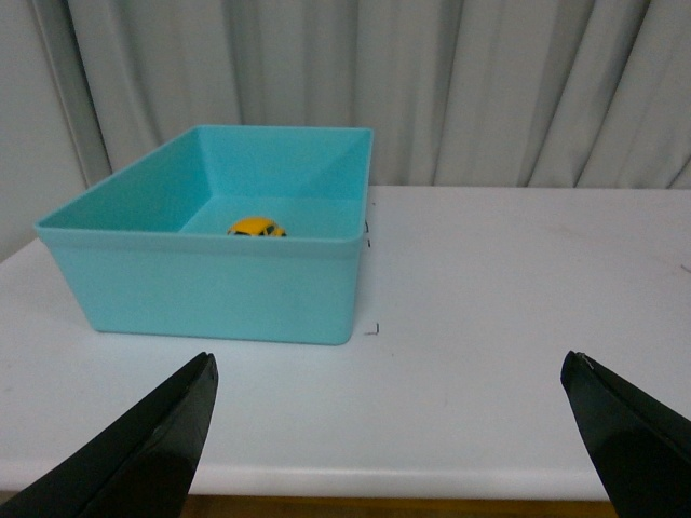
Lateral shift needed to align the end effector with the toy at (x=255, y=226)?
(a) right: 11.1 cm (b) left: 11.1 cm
b

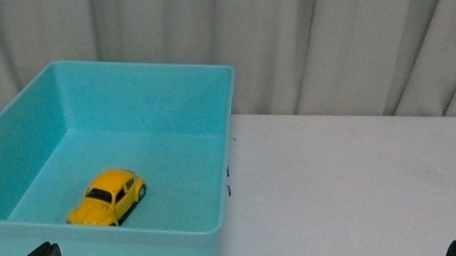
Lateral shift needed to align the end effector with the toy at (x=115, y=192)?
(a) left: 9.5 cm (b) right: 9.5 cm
a

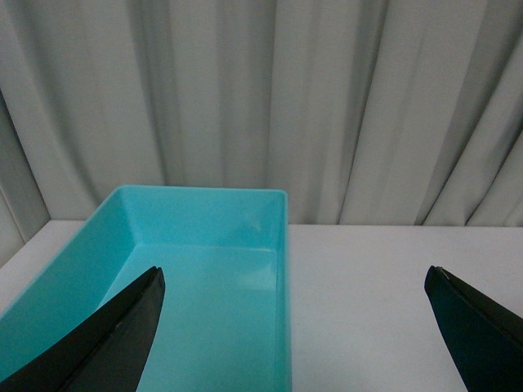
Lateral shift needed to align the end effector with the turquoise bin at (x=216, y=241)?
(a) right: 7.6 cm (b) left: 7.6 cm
b

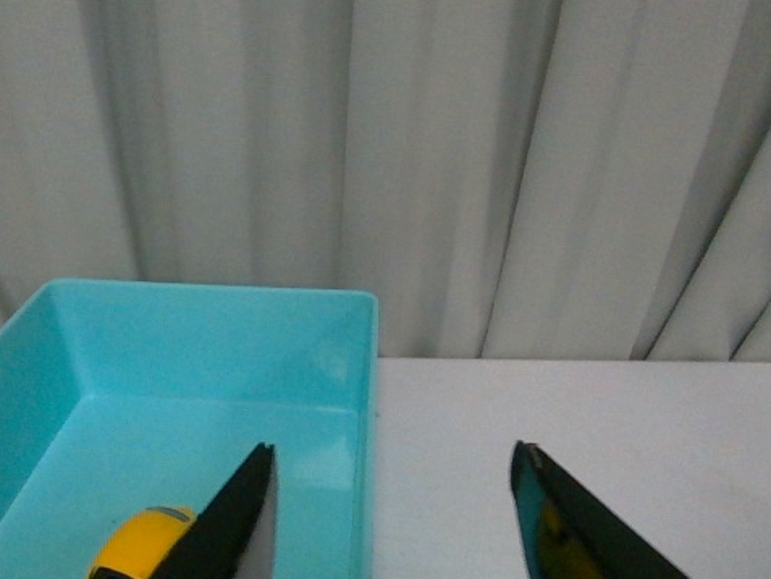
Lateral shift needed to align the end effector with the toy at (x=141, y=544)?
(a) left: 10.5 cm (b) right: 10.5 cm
a

